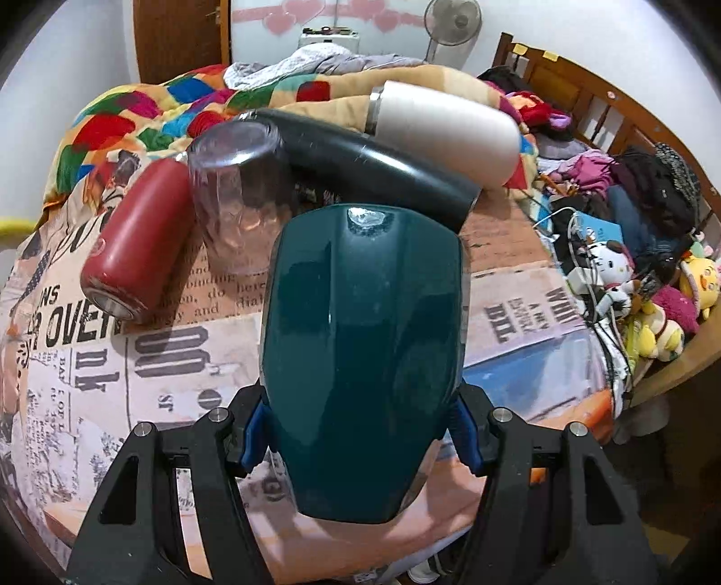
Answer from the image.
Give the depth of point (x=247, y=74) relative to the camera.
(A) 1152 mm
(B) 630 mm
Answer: B
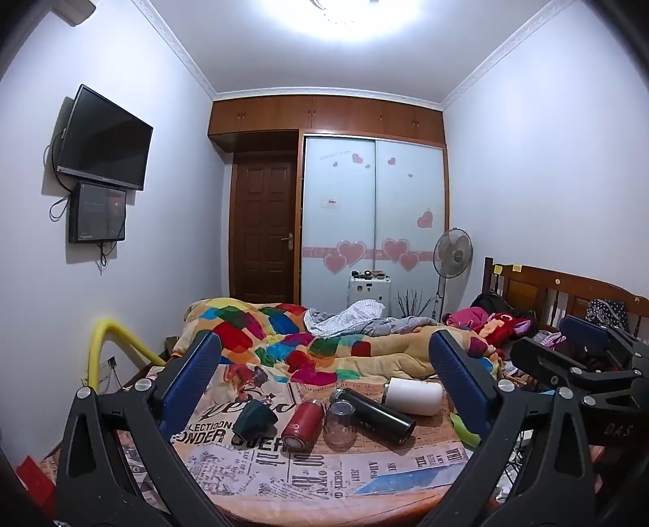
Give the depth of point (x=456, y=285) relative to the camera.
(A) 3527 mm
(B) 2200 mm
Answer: B
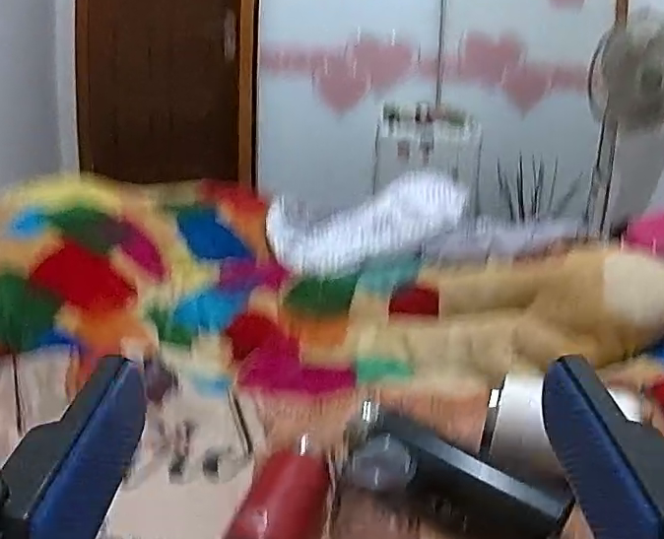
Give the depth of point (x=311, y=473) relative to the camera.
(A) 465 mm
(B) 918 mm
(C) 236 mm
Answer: A
